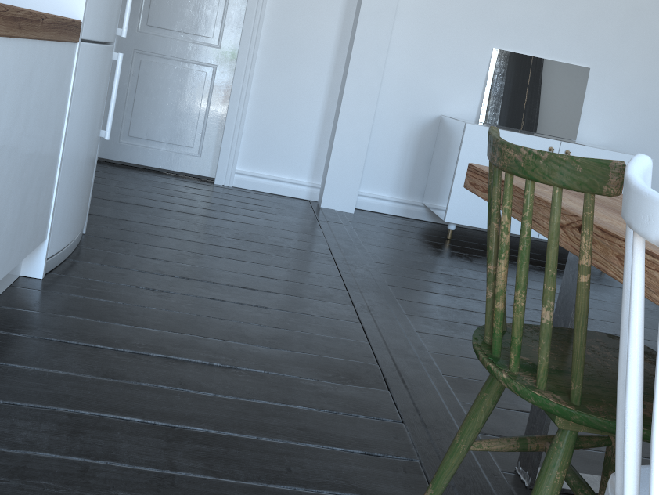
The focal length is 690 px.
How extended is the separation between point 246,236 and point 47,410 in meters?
1.88

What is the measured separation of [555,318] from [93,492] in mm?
1088

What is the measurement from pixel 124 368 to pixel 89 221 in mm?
1428

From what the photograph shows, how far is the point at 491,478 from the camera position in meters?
1.75

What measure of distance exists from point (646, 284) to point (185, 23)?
3922 millimetres

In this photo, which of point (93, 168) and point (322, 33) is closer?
point (93, 168)

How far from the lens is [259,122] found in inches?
177

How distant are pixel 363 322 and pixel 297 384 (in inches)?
25.1

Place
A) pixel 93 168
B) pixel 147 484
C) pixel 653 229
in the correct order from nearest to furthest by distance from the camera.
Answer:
pixel 653 229 → pixel 147 484 → pixel 93 168

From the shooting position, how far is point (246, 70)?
4.37 meters

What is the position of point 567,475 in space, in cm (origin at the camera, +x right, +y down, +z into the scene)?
(44, 41, 137)

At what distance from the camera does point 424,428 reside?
1914mm

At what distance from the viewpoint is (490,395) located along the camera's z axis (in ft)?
4.61

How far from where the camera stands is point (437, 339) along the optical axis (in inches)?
102

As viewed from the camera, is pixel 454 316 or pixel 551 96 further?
pixel 551 96

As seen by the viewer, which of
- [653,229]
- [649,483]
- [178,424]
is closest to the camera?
[653,229]

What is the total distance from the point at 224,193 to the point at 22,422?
9.33ft

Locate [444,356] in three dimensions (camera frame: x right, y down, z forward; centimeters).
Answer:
(39, 37, 244)

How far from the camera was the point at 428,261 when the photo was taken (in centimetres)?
369

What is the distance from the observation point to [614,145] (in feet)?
15.8

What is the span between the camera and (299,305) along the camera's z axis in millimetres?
2632

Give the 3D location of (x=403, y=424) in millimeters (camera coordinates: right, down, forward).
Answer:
(193, 461, 1915)

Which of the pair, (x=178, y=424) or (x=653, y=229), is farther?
(x=178, y=424)
